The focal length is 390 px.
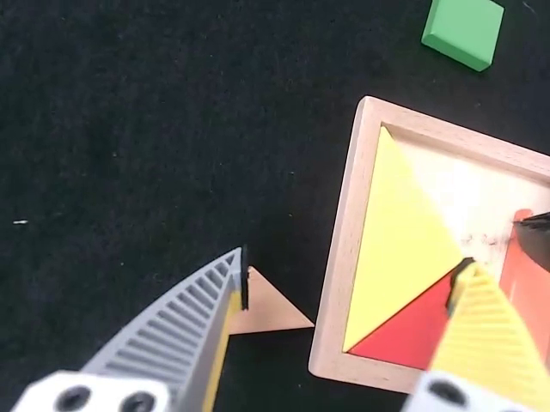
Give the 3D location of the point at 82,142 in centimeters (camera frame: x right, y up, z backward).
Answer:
(-7.1, 2.2, -15.2)

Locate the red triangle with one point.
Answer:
(405, 336)

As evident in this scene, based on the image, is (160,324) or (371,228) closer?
(160,324)

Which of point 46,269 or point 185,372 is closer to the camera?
point 185,372

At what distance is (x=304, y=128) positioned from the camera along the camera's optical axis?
172 mm

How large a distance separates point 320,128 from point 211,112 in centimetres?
4.8

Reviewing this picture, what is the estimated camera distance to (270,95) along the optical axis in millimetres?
170

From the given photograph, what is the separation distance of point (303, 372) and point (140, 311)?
68mm

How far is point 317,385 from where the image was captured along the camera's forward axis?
0.512 feet

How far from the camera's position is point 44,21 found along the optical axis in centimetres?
15.5

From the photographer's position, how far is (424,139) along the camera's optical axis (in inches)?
7.13

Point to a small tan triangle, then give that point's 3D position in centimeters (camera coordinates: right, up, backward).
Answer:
[268, 311], at (0.1, -4.3, -15.4)

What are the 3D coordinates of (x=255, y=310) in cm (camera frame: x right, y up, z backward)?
(-0.4, -4.3, -15.3)

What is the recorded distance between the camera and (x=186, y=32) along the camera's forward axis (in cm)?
16.7

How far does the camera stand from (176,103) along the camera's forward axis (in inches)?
6.35

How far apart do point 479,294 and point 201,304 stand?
75 mm

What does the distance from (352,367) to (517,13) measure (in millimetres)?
199

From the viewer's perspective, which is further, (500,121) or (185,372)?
(500,121)

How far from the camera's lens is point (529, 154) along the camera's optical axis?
0.192 metres
